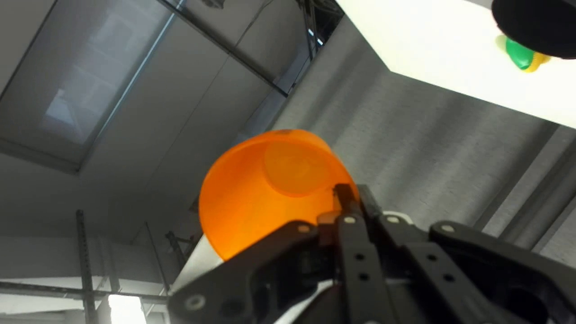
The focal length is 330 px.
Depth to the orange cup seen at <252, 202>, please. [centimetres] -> 19.6cm.
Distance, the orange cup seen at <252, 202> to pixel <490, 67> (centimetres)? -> 67.7cm.
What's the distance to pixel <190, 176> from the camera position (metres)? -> 3.080m.
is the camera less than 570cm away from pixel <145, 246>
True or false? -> True.
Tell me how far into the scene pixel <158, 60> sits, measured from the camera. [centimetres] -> 260.0cm.
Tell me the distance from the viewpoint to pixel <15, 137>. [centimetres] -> 241.9cm.
